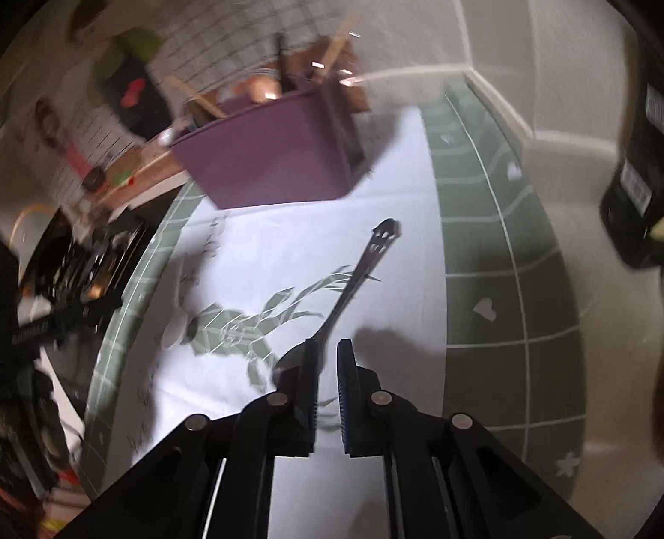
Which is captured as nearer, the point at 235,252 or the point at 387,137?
the point at 235,252

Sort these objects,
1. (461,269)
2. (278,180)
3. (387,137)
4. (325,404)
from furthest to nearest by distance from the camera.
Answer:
(387,137) > (278,180) > (461,269) > (325,404)

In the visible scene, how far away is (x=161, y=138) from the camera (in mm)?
213

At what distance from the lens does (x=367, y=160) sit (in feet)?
0.841

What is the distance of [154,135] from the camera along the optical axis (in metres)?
0.397

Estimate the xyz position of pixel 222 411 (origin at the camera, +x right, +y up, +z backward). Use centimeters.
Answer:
(-7.6, -9.8, -15.3)

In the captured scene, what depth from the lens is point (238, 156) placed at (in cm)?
21.2

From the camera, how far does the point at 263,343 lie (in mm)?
176

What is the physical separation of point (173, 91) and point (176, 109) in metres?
0.038

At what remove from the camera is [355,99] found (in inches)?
12.14

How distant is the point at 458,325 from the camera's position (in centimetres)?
14.0

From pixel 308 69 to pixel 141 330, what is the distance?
1.028 feet

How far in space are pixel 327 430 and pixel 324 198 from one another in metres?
0.189

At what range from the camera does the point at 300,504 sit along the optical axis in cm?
10.4

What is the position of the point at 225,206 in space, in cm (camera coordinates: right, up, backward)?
(-12.6, 7.5, -28.9)

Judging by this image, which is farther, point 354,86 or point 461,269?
point 354,86

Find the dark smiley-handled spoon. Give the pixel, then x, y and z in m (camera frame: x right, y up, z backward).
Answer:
(349, 289), at (0.012, -0.013, -0.179)

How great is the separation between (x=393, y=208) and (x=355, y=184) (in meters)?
0.053
